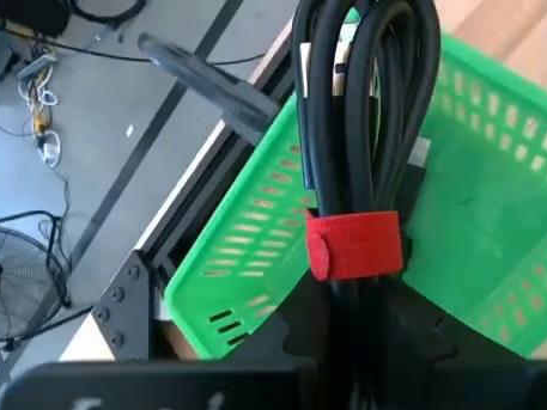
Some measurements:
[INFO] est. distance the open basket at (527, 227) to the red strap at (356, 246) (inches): 4
